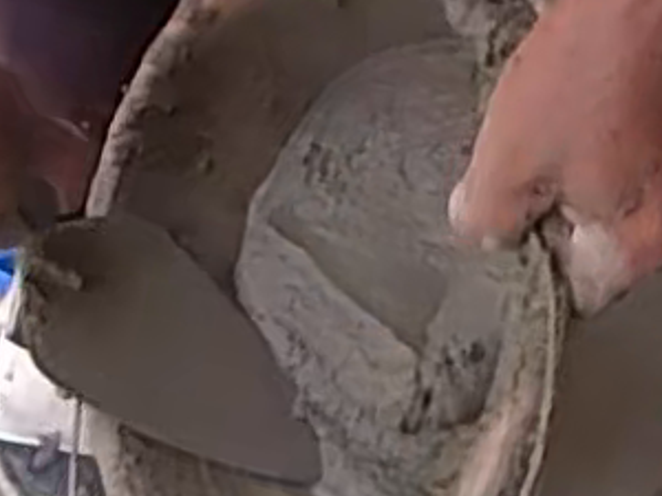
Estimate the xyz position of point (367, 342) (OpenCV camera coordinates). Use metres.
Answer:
(0.015, 0.040, 0.579)

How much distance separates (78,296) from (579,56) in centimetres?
27.7

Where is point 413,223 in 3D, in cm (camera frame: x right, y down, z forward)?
(3.6, -1.1, 61.1)

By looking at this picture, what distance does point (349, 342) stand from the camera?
1.914 feet

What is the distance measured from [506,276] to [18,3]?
0.816ft

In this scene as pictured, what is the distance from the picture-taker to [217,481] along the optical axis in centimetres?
59.4

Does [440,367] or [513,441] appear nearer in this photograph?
[513,441]

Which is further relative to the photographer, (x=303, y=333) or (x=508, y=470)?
(x=303, y=333)

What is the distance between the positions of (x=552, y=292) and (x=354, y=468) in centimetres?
22.0

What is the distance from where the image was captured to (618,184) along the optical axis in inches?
15.29

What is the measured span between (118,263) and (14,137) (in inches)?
4.71

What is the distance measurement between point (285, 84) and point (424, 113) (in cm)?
6.7

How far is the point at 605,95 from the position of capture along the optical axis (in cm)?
38.3

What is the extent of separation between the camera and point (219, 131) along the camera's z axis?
63.1cm

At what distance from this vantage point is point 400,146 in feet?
2.048

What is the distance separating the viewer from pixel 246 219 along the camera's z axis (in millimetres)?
649

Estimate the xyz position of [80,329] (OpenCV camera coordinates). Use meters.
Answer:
(-0.108, 0.035, 0.585)

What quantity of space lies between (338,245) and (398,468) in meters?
0.101

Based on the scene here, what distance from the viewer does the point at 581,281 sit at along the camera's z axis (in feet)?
1.349

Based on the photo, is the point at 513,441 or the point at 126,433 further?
the point at 126,433

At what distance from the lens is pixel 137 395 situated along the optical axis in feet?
1.987
